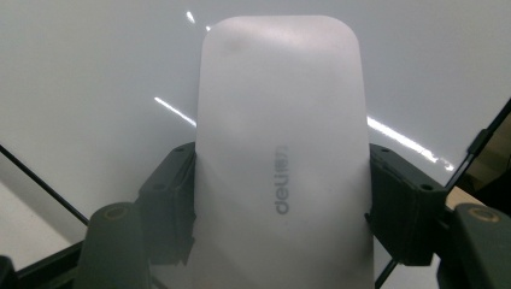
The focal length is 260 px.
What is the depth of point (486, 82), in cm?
11.7
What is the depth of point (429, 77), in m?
0.12
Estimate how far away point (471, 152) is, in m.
0.11
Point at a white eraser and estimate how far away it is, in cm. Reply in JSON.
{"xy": [282, 235], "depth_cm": 8.5}
